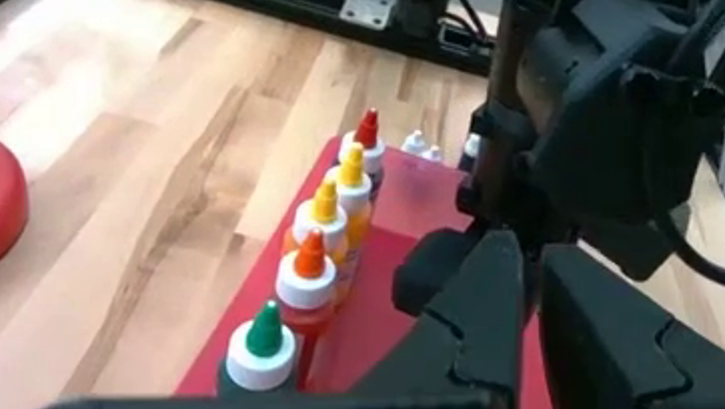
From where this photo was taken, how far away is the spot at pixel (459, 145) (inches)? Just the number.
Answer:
23.9
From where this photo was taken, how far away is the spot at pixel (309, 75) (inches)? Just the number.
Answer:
25.3
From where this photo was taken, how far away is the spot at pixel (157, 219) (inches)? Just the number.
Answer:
18.4
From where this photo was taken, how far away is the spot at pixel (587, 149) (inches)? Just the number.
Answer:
8.5
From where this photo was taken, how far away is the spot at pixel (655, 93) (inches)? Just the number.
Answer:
8.0
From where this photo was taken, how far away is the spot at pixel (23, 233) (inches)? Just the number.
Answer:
17.2
